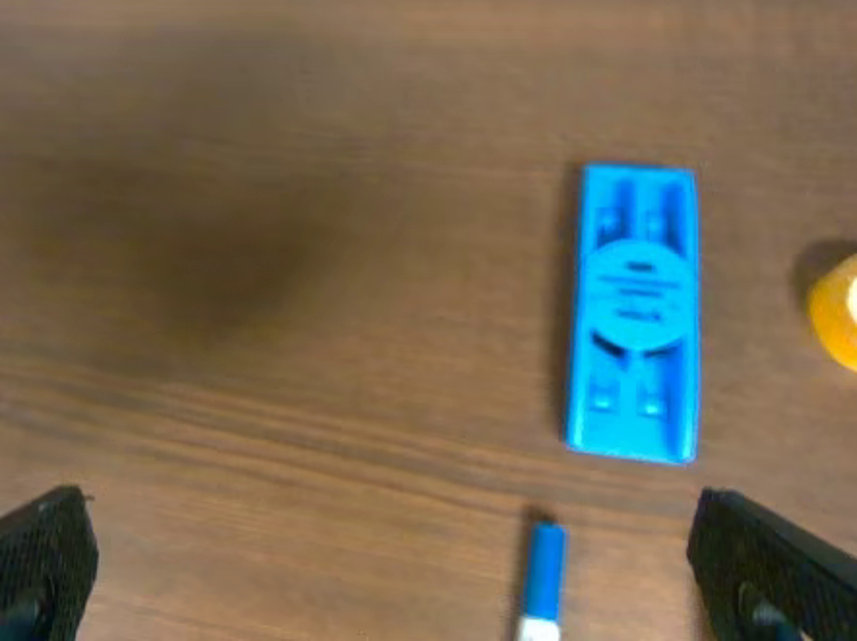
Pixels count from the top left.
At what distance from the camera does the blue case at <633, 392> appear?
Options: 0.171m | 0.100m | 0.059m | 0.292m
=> 0.292m
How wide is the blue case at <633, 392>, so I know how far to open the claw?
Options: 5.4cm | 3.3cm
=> 5.4cm
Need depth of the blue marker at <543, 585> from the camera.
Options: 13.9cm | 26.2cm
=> 26.2cm
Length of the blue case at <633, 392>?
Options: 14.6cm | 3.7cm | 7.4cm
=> 14.6cm
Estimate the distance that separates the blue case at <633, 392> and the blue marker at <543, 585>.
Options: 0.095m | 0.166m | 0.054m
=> 0.095m
